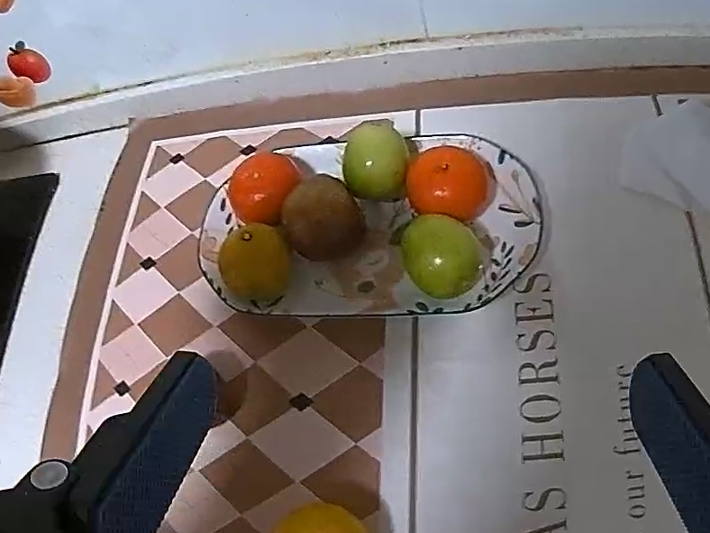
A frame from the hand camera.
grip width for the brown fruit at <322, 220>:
58 millimeters
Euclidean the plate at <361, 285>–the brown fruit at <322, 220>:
63 millimeters
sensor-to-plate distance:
424 millimeters
